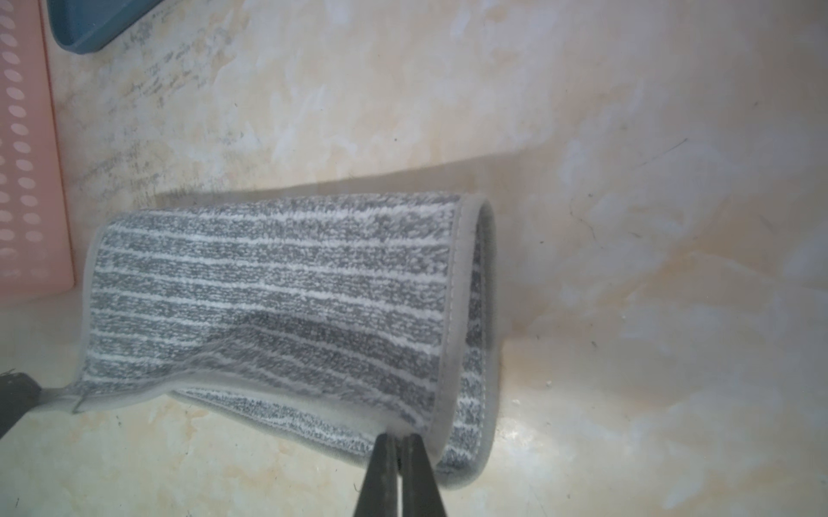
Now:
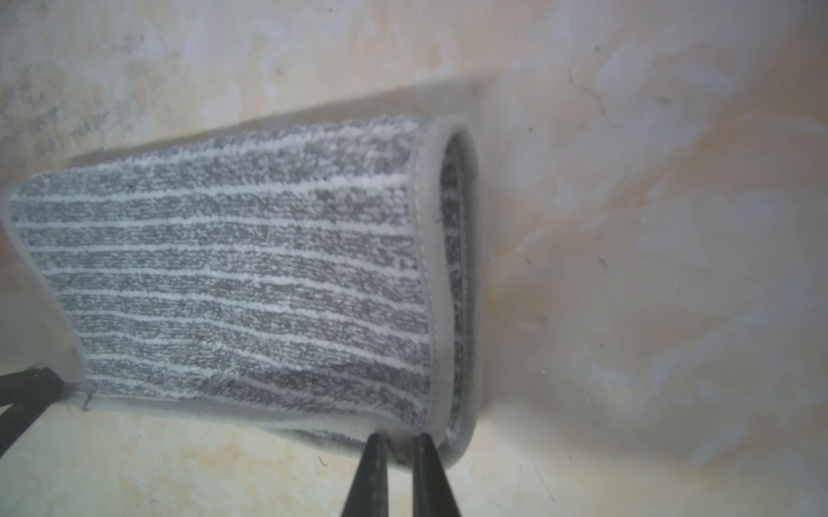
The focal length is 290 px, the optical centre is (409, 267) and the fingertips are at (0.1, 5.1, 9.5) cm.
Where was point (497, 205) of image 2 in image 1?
[515, 293]
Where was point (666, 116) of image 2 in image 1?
[638, 246]
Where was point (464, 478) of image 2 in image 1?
[479, 509]
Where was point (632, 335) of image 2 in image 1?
[616, 401]
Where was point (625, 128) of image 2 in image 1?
[609, 250]
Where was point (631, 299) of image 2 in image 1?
[615, 374]
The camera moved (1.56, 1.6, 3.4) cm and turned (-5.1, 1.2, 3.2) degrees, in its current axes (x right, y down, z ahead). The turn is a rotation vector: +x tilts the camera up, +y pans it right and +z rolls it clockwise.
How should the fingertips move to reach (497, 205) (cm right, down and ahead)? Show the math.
In image 1: (515, 293)
Lens distortion: small, but non-square pixels can throw off triangulation
Depth by eye ≈ 9.8 cm
Right of the camera ≈ 3.0 cm
Down from the camera ≈ -1.9 cm
From the fingertips = (right, down, depth) − fingertips = (3.0, -1.9, 9.8) − (0.1, 5.1, 9.5) = (2.9, -7.0, 0.3) cm
If I closed now, would that point be between the fingertips? no
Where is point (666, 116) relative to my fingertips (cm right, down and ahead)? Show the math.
In image 1: (638, 246)
Lens distortion: small, but non-square pixels can throw off triangulation
Depth by eye ≈ 7.9 cm
Right of the camera ≈ 7.0 cm
Down from the camera ≈ -3.9 cm
From the fingertips = (right, down, depth) − fingertips = (7.0, -3.9, 7.9) − (0.1, 5.1, 9.5) = (6.9, -9.0, -1.6) cm
If I closed now, would that point be between the fingertips? no
